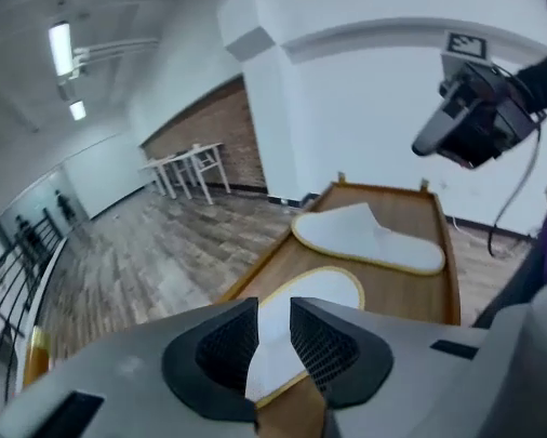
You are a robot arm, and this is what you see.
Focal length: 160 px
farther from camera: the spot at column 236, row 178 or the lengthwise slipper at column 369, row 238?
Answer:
spot at column 236, row 178
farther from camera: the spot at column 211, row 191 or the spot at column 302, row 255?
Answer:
spot at column 211, row 191
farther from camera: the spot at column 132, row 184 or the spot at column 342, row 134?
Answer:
spot at column 132, row 184
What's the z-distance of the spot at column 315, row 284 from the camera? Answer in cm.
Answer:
20.6
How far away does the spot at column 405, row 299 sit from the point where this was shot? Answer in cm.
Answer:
16.2
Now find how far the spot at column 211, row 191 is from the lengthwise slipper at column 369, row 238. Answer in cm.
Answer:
277.8
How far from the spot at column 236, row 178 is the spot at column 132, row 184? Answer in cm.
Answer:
405.7
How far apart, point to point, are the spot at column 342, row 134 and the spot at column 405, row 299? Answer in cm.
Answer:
140.2
